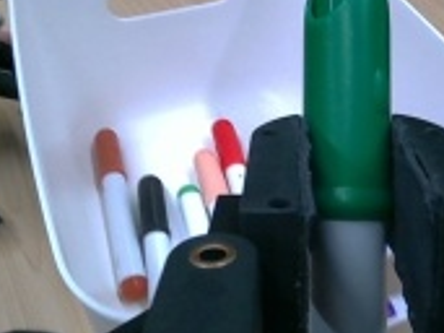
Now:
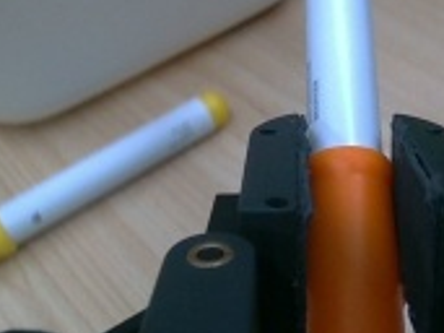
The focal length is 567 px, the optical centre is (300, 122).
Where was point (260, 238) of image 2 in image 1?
on the gripper
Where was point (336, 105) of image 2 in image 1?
moved
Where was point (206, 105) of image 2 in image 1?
out of view
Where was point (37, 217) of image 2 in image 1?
out of view
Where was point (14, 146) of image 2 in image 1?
out of view
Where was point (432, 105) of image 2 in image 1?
out of view
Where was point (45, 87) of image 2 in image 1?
out of view
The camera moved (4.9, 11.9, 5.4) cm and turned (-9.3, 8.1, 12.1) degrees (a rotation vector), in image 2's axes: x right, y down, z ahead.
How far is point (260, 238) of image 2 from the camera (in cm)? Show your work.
Match in image 1: it moves with the camera, so can't triangulate
Estimated depth ~ 7.1 cm
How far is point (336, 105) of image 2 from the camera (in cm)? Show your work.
Match in image 1: it moved, so can't triangulate
Estimated depth ~ 9.5 cm
